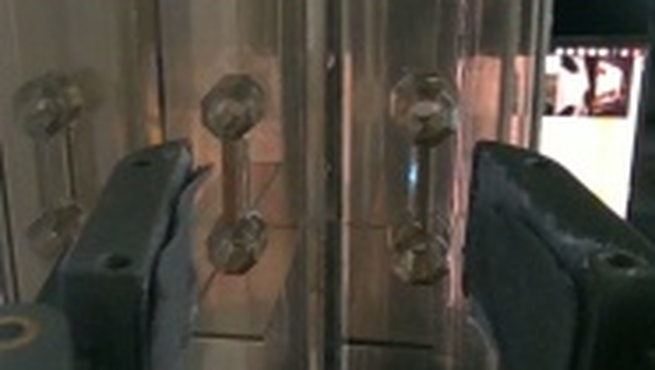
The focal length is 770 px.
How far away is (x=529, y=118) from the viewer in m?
0.115

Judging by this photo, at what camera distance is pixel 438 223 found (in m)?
0.122

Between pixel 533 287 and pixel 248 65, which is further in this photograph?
pixel 248 65

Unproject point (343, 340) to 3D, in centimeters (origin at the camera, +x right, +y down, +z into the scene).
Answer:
(0.2, 2.7, 13.8)

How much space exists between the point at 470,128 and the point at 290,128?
0.027m

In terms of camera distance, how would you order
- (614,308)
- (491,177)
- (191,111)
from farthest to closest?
(191,111) > (491,177) > (614,308)

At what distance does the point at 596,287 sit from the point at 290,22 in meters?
0.060

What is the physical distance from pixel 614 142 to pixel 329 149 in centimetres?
190.0

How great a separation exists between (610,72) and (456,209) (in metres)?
1.850

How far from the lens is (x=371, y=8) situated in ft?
0.364

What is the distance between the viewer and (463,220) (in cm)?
12.2

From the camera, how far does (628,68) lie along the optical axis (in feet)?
6.010

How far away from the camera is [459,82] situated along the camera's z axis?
0.112 meters

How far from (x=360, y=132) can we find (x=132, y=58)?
0.125ft

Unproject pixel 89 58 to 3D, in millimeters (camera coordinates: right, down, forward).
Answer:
(-39, -21, 121)

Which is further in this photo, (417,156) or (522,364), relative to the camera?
(417,156)

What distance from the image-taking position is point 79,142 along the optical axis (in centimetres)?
12.7

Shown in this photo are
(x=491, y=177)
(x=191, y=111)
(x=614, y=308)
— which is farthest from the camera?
(x=191, y=111)

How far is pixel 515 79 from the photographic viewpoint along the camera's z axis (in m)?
0.112

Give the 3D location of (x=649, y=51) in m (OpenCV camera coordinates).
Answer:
(0.738, -0.311, 1.813)

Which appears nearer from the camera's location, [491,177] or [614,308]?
[614,308]

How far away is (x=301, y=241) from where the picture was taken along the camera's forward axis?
128 mm
